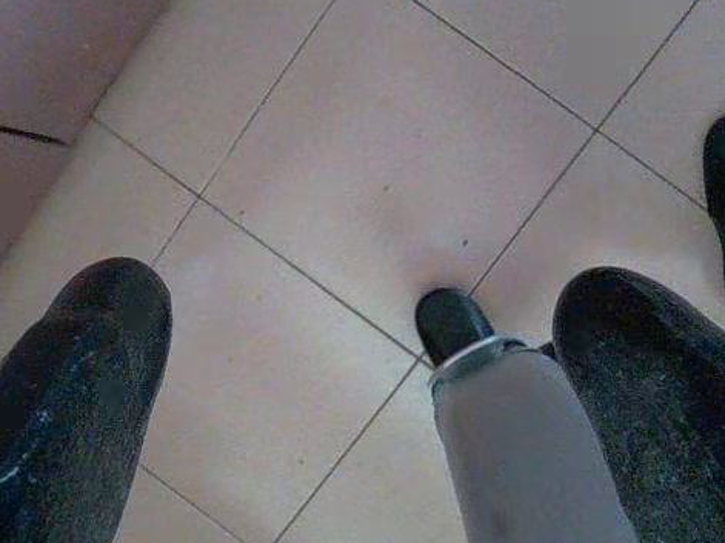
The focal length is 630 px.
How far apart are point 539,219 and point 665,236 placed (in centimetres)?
12.3

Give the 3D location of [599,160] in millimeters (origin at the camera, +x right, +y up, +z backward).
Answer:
(229, 108, -619)

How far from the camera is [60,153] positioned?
0.587 metres

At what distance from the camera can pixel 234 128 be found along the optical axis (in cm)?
63.9

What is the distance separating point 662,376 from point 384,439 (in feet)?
2.040

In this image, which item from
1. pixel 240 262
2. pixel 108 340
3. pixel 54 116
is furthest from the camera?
pixel 240 262

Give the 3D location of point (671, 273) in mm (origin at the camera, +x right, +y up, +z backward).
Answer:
(307, -1, -642)

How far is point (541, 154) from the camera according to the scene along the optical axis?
2.024 feet

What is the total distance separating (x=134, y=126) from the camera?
635 millimetres

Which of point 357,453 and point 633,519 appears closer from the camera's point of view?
point 633,519

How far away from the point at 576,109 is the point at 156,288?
59.6 centimetres

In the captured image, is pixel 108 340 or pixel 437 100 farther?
pixel 437 100

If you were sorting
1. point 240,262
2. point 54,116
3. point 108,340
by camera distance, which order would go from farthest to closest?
point 240,262, point 54,116, point 108,340

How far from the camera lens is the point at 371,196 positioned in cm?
64.5

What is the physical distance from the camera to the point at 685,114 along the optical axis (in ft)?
2.014

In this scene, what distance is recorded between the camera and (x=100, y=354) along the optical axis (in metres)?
0.071

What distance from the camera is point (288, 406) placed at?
67.9 centimetres

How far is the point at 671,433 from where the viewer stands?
0.074 metres

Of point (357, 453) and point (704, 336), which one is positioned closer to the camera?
point (704, 336)

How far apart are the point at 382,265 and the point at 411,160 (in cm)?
11.0

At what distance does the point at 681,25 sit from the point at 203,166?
1.594 ft

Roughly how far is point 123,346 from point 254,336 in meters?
0.596

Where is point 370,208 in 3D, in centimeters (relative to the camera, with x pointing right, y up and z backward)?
(0.7, 6.5, -64.7)
